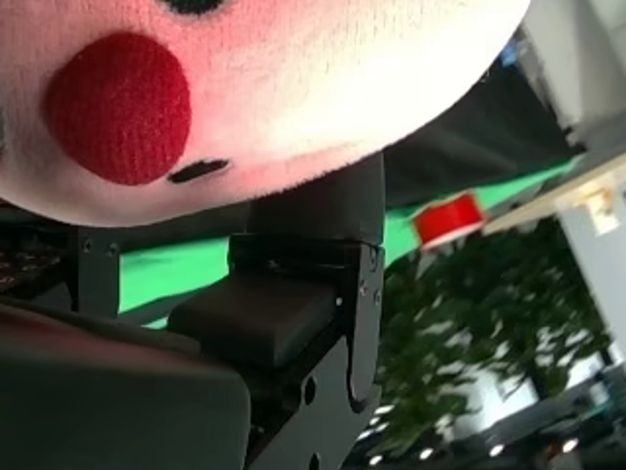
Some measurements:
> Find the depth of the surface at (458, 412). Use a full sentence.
Looking through the camera, the surface at (458, 412) is about 194.3 inches away.
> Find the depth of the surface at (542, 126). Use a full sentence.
Looking through the camera, the surface at (542, 126) is about 43.1 inches away.
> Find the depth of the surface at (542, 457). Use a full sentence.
Looking through the camera, the surface at (542, 457) is about 169.4 inches away.
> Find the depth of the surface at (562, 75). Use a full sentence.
Looking through the camera, the surface at (562, 75) is about 88.6 inches away.
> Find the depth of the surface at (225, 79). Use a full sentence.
Looking through the camera, the surface at (225, 79) is about 3.3 inches away.
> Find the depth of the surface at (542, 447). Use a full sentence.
Looking through the camera, the surface at (542, 447) is about 169.2 inches away.
